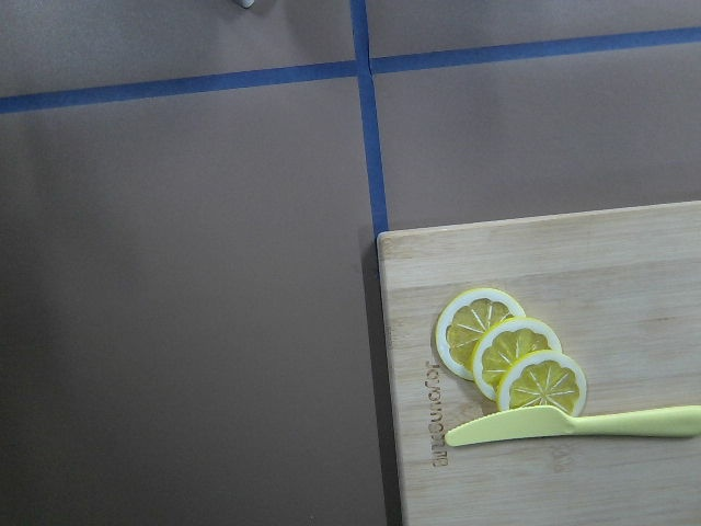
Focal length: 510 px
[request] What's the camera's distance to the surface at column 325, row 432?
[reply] 34.0 cm
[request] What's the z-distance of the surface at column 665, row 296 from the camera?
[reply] 32.7 cm
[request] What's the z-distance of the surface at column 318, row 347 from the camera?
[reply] 33.6 cm
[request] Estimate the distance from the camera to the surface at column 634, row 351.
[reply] 32.9 cm
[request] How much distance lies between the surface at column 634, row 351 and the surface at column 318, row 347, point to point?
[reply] 20.5 cm
